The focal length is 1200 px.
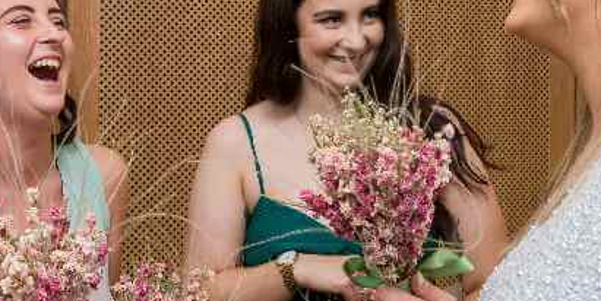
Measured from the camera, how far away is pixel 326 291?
2584 mm

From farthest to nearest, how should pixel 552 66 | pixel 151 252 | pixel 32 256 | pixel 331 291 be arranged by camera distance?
1. pixel 552 66
2. pixel 151 252
3. pixel 331 291
4. pixel 32 256

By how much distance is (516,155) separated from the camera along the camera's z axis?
15.5ft

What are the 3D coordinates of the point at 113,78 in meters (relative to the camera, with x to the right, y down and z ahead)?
(-0.63, -0.24, 3.98)

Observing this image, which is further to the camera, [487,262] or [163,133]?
[163,133]

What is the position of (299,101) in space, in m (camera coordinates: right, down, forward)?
(0.00, -0.12, 2.89)

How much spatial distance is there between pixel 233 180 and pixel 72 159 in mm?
408

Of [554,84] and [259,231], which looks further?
[554,84]

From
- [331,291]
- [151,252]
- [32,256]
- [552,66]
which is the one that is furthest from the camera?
[552,66]

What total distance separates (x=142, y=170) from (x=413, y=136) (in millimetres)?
2302

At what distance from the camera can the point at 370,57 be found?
2.84 meters

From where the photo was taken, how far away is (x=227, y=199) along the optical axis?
274 cm

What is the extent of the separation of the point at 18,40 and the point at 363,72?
83cm

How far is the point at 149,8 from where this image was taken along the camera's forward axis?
13.2 ft

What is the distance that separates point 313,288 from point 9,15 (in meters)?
0.86

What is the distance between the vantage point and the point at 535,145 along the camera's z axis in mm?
4765

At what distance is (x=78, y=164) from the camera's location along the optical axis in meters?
2.52

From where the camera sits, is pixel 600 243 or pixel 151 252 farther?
pixel 151 252

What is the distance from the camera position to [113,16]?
3.98 meters

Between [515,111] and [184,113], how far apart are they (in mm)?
1388

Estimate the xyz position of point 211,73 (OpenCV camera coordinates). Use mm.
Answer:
(-309, -266, 4131)

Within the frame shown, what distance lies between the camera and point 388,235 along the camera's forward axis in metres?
1.84

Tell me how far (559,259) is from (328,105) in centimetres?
115
